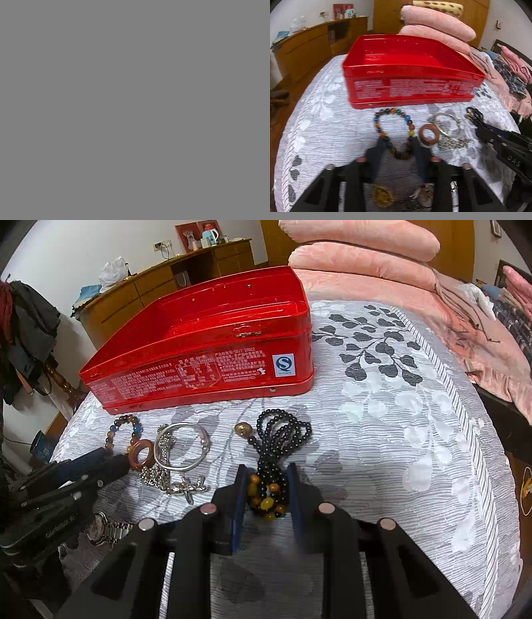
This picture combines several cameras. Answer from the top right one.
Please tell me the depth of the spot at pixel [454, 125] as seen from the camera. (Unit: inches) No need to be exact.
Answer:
6 in, roughly.
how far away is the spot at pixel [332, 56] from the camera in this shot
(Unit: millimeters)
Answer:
Maybe 1345 mm.
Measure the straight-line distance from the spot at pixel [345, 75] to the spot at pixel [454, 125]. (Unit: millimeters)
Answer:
Around 168 mm, point to point.
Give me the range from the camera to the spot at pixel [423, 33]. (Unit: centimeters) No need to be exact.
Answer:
It's roughly 70 cm from the lens.
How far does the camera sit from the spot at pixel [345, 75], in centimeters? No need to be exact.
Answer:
About 11 cm from the camera.
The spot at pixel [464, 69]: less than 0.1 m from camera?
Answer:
no
